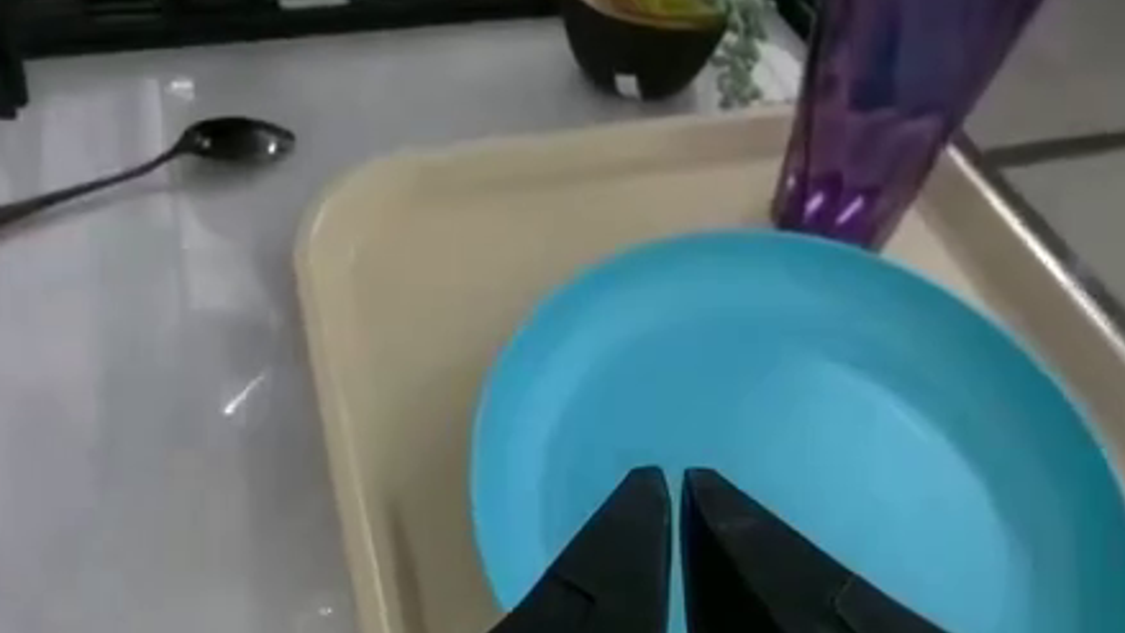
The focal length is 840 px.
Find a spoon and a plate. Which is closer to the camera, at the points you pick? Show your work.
Spoon: pixel (242, 142), depth ≈ 44.5 cm
Plate: pixel (754, 354), depth ≈ 37.4 cm
Compare the depths: 37.4 < 44.5
Answer: plate
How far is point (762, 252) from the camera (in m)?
0.385
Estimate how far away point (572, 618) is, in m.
0.067
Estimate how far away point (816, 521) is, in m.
0.333
